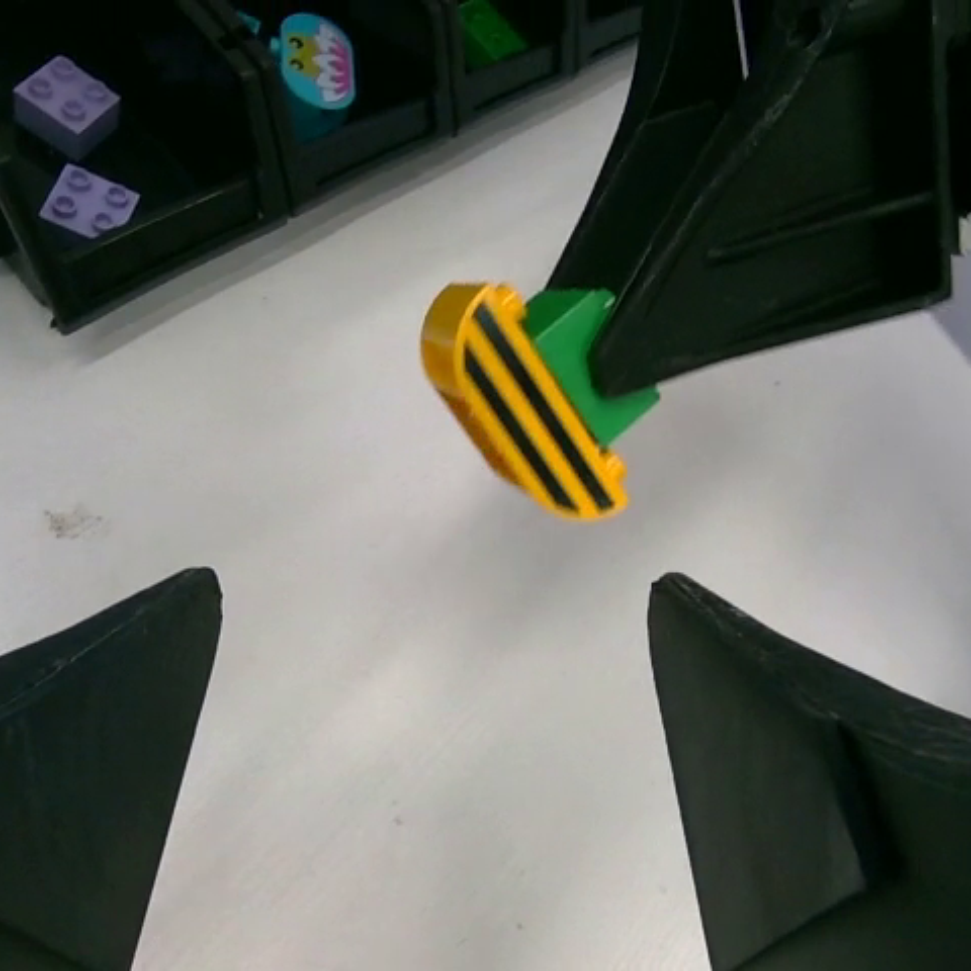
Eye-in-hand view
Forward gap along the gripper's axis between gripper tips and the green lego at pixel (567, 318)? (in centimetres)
6.1 cm
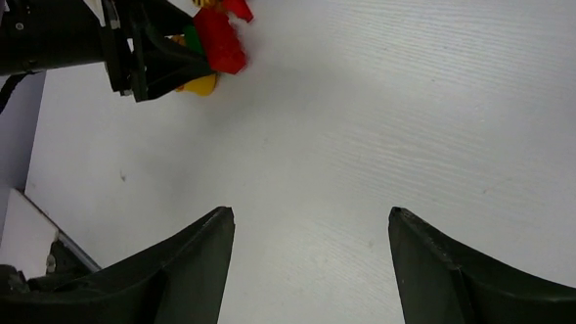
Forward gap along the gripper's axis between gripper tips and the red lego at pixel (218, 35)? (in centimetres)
25.9 cm
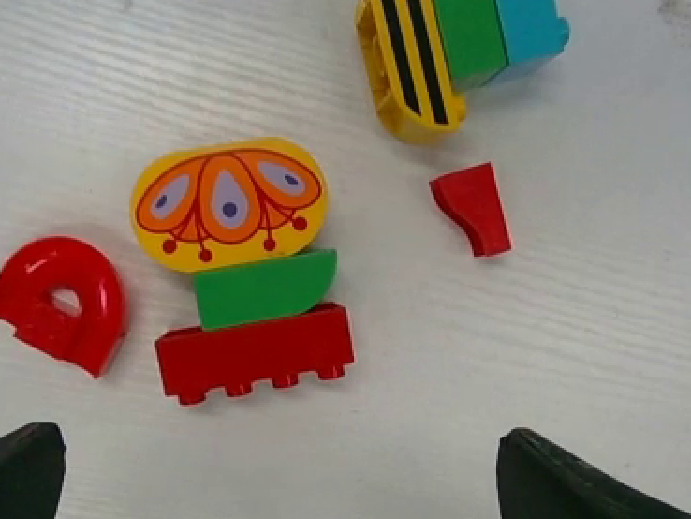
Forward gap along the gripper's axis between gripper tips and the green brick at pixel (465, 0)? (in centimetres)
15.2 cm
